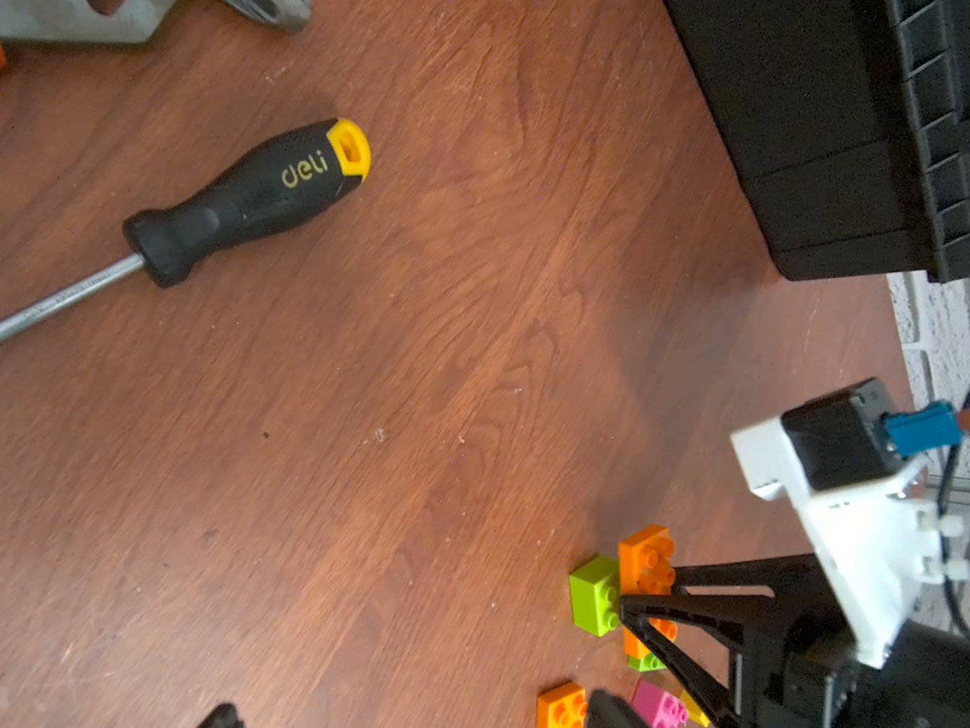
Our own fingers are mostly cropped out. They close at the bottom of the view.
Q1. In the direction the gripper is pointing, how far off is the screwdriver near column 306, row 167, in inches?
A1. 4.9

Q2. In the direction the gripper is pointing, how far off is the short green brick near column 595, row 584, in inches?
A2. 6.0

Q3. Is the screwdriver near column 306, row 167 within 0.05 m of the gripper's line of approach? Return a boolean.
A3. False

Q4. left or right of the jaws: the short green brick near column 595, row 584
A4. right

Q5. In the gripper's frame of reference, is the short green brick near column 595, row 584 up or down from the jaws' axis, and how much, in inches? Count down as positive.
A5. 4.4

